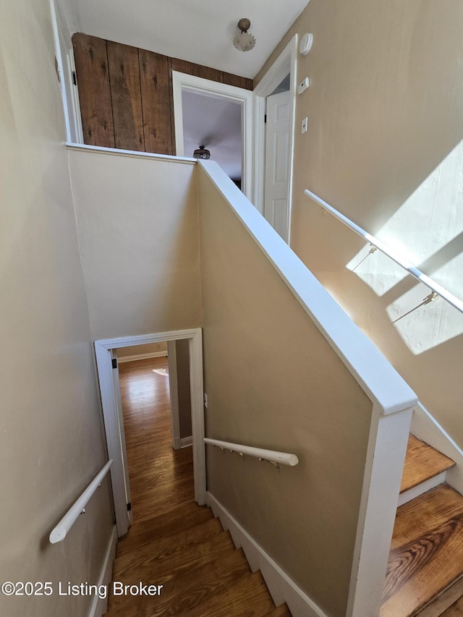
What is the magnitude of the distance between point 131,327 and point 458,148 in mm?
2108

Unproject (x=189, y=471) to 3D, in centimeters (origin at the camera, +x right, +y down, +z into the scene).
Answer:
(-50, 193, 305)

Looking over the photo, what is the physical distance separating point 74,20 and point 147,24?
58cm

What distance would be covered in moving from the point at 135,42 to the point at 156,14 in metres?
0.36

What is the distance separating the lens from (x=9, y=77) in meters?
0.76

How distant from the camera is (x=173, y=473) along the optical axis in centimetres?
303

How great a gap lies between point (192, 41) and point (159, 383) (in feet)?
15.3

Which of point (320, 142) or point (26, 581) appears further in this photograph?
point (320, 142)

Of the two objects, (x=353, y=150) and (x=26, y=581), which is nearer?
(x=26, y=581)

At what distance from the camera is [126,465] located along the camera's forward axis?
7.48 ft

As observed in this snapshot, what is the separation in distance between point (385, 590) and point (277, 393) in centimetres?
81

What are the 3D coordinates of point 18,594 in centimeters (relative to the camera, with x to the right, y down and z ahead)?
(-53, 71, 64)

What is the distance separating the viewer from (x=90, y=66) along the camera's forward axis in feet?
7.57

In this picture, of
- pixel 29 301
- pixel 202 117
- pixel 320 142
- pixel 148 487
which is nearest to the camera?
pixel 29 301

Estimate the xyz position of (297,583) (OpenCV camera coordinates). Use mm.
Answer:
(279, 1160, 1089)

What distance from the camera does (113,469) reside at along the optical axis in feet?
6.56

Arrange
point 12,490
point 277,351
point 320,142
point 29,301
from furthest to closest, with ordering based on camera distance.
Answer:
point 320,142 → point 277,351 → point 29,301 → point 12,490

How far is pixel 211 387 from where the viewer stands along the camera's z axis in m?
2.05

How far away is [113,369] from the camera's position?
2.07m

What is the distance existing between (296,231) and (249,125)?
158 cm

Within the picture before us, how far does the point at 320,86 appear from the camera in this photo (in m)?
1.96

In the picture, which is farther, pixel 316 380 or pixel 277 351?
pixel 277 351

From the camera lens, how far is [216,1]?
2004 mm
